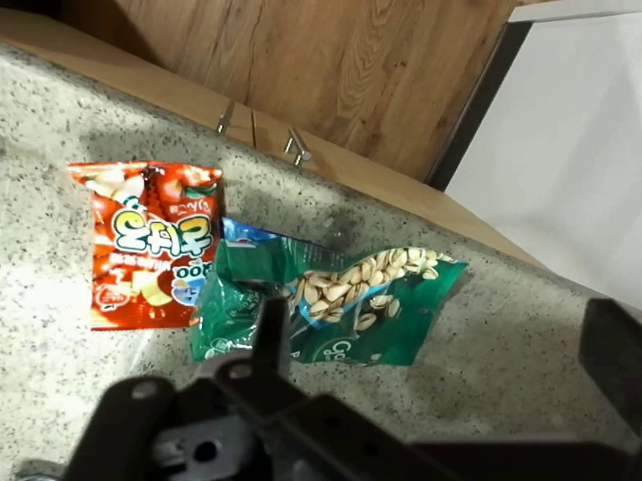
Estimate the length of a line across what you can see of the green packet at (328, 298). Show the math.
Actual size ≈ 9.1 cm
Edge pixels: (327, 360), (329, 249)
Apparent size = √((329 − 327)² + (360 − 249)²) = 111 px
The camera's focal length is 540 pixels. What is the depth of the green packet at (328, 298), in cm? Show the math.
Depth = focal length × actual size ÷ apparent size = 540 × 9.1 ÷ 111 = 44.3 cm
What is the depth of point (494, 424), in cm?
53.1
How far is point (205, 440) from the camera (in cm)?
11.4
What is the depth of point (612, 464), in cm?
9.0
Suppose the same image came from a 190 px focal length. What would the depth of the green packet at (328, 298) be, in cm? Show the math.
Depth = focal length × actual size ÷ apparent size = 190 × 9.1 ÷ 111 = 15.6 cm
